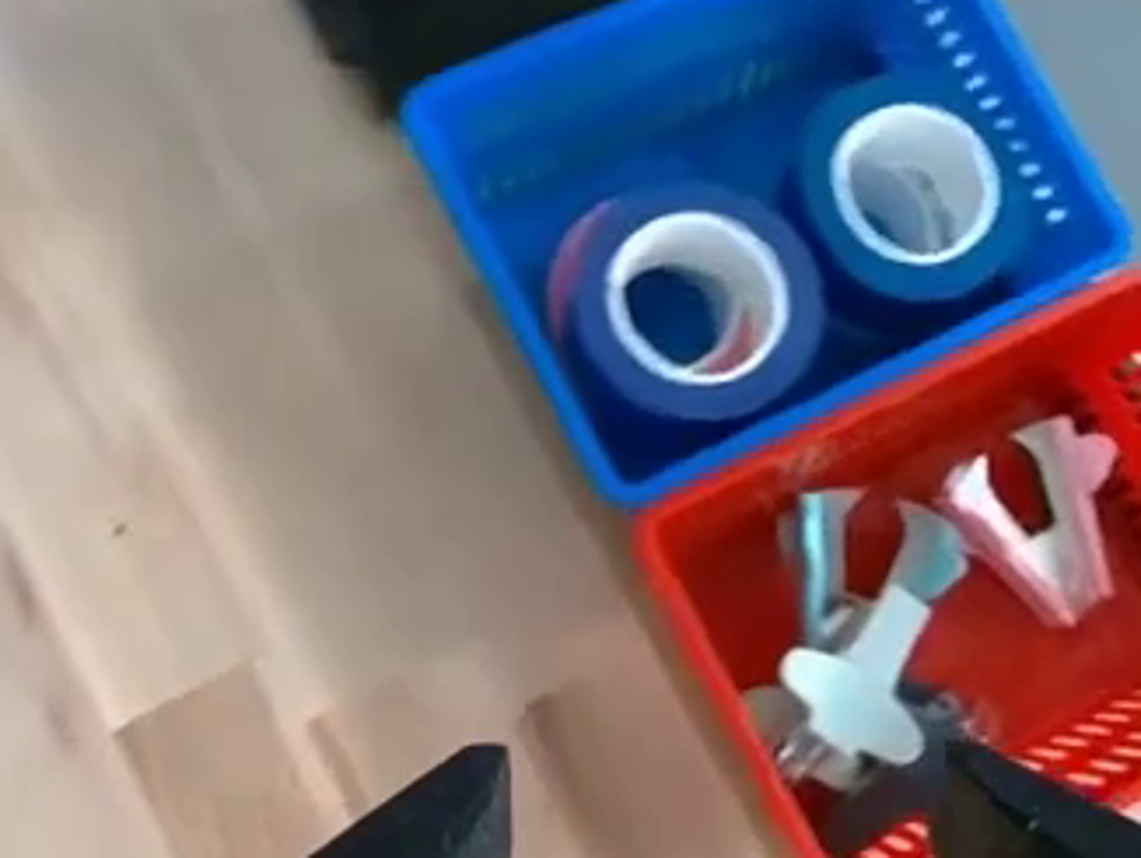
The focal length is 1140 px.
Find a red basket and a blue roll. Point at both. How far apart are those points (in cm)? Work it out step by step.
Red basket: at (1111, 698), depth ≈ 31.8 cm
Blue roll: at (705, 365), depth ≈ 29.1 cm
Gap in the image plane ≈ 14.6 cm
Depth gap = 31.8 - 29.1 = 2.7 cm
Total distance = √(gap in the image plane² + depth gap²) = √(14.6² + 2.7²) = 14.8 cm
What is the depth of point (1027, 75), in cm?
28.7
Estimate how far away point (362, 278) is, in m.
0.314
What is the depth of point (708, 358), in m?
0.292
